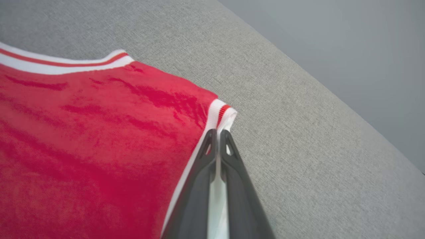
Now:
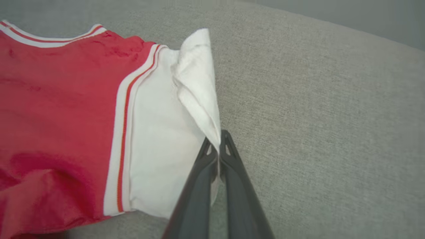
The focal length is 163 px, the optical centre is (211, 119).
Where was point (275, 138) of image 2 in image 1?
out of view
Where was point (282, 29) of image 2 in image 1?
[327, 129]
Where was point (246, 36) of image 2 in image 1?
[292, 127]
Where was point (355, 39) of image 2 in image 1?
[385, 164]
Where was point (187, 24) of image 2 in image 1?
[239, 88]
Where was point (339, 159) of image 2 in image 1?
out of view
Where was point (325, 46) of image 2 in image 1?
[358, 166]
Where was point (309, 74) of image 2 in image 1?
[336, 196]
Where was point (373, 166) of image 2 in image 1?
out of view
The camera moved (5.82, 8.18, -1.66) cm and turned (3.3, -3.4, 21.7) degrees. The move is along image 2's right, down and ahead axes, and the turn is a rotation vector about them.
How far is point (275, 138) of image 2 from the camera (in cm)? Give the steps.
In image 1: out of view, so can't triangulate
Estimated depth: about 14.2 cm
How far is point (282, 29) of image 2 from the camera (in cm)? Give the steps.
In image 1: (327, 129)
Lens distortion: small
With the camera's turn undone = (327, 129) rotated by (-3.3, 3.4, -21.7) degrees = (339, 91)
Shift in y = 91 - 29 = 62 px
Pixels from centre = 91 - 119 = -28 px
Depth = (focal length * move down - pixels from centre * move ahead) / shift = (163 * 8.18 - (-28) * (-1.66)) / 62 = (1333.34 - 46.48) / 62 = 1286.86 / 62 = 20.8 cm
